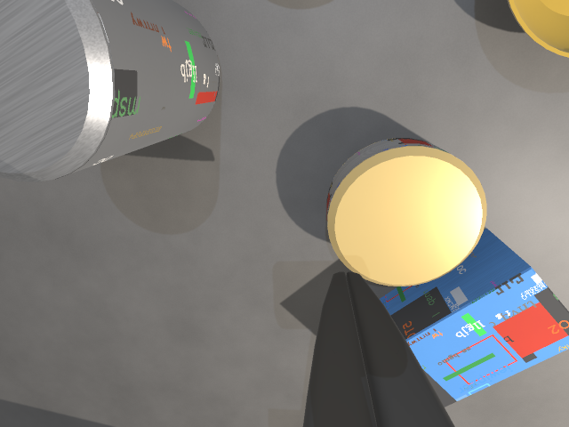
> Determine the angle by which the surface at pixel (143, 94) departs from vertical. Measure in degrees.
0
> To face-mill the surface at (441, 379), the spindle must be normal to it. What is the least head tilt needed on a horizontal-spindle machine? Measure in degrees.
90
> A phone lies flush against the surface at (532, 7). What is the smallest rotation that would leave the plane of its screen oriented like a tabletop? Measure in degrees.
36
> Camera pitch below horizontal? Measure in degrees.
67
